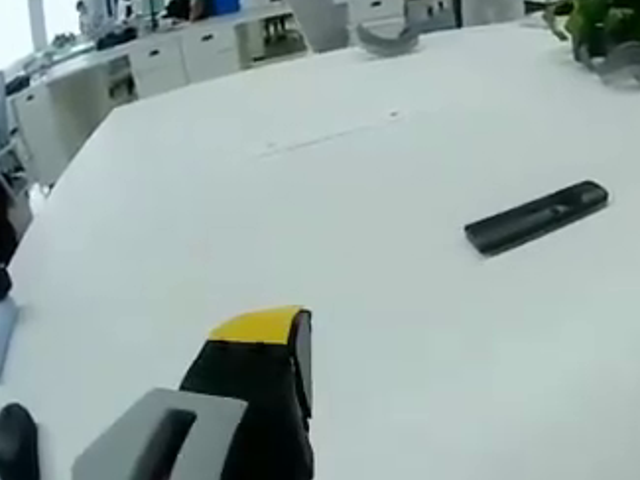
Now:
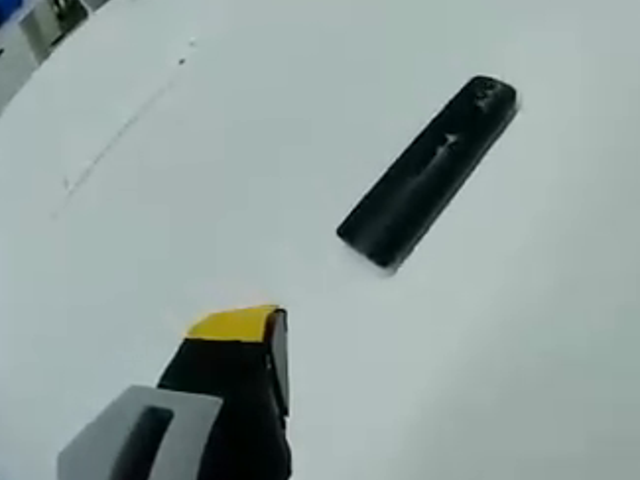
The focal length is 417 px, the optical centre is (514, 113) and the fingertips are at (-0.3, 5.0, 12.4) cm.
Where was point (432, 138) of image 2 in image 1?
[545, 202]
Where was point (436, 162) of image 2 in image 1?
[542, 214]
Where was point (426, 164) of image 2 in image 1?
[535, 212]
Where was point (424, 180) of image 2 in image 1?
[532, 220]
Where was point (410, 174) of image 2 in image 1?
[524, 214]
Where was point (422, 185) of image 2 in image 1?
[529, 222]
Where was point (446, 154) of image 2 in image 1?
[550, 213]
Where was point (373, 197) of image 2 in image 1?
[497, 218]
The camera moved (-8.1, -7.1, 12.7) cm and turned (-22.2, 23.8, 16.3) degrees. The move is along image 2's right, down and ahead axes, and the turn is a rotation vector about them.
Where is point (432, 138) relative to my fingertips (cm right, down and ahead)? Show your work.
Same point in image 1: (545, 202)
Lens distortion: small
With the camera's turn undone = (545, 202) rotated by (22.2, -23.8, -16.3) degrees = (368, 52)
Disparity in y = 52 - 138 = -86 px
Pixels from centre = 52 - 113 = -61 px
Depth = (focal length · move down - pixels from centre · move ahead) / disparity = (417 · (-7.1) - (-61) · 12.7) / (-86) = (-2960.7 - (-774.7)) / (-86) = -2186 / (-86) = 25.4 cm
Right of the camera = (x - centre x) · depth / focal length = (432 - 514) · 25.4 / 417 = -5.0 cm
Down from the camera = (y - centre y) · depth / focal length = (138 - 113) · 25.4 / 417 = 1.5 cm
Offset = (right, down, depth) - fingertips = (-5.0, 1.5, 25.4) - (-0.3, 5.0, 12.4) = (-4.7, -3.5, 13.0) cm
Is that point where the fingertips would close? no
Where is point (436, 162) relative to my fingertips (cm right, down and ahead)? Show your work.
Same point in image 1: (542, 214)
Lens distortion: small
With the camera's turn undone = (542, 214) rotated by (22.2, -23.8, -16.3) degrees = (369, 64)
Disparity in y = 64 - 162 = -98 px
Pixels from centre = 64 - 113 = -49 px
Depth = (focal length · move down - pixels from centre · move ahead) / disparity = (417 · (-7.1) - (-49) · 12.7) / (-98) = (-2960.7 - (-622.3)) / (-98) = -2338.4 / (-98) = 23.9 cm
Right of the camera ≈ -4.6 cm
Down from the camera ≈ 2.9 cm
Offset = (right, down, depth) - fingertips = (-4.6, 2.9, 23.9) - (-0.3, 5.0, 12.4) = (-4.3, -2.1, 11.5) cm
Is that point where the fingertips would close? no
